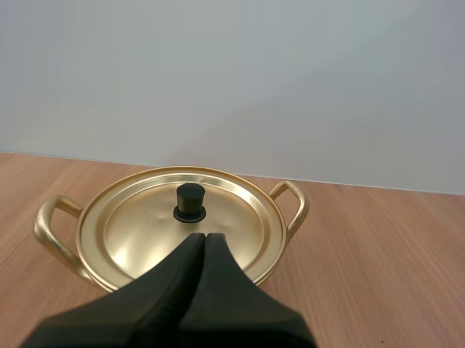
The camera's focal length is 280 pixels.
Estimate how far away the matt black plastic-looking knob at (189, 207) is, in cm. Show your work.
Real span ≈ 3.2 cm
Edges: (189, 183), (189, 222)
Span in pixels = 222 - 183 = 39 px
Distance from the camera = focal length · real span / span in pixels = 280 · 3.2 / 39 = 23.0 cm
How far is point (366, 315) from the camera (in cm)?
25.8
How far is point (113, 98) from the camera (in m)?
0.387
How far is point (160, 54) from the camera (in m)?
0.357
